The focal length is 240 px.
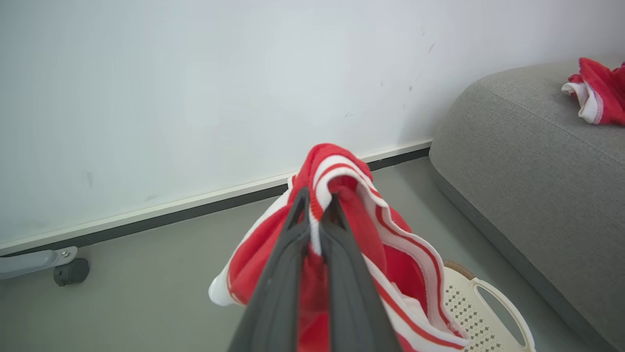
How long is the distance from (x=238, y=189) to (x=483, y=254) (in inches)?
24.12

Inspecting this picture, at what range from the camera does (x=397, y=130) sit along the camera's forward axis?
67.0 centimetres

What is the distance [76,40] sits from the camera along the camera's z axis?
322 millimetres

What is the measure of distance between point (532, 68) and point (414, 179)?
37.0 centimetres

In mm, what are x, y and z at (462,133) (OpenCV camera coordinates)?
(316, -118, 503)

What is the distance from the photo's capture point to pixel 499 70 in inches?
25.20

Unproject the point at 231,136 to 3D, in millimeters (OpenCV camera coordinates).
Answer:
(-184, -113, 513)

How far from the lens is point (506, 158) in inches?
16.84

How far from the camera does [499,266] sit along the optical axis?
0.524m

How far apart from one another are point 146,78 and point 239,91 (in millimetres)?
157

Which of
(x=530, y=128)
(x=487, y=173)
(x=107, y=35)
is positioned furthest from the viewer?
(x=487, y=173)

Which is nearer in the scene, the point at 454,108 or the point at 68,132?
the point at 68,132

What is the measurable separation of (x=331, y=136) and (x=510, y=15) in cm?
51.9

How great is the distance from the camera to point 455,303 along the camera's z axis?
389 millimetres

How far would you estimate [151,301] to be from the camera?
478 millimetres

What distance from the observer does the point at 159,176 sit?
517 mm

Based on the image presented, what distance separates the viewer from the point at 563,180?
1.162 feet

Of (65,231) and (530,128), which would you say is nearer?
(530,128)

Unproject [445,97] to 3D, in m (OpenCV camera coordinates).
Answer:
(0.360, -0.251, 0.645)

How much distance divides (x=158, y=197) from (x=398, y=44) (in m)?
0.647

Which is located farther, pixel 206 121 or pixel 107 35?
pixel 206 121

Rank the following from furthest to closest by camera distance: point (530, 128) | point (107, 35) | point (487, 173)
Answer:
point (487, 173)
point (530, 128)
point (107, 35)

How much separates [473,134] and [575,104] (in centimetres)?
15.8
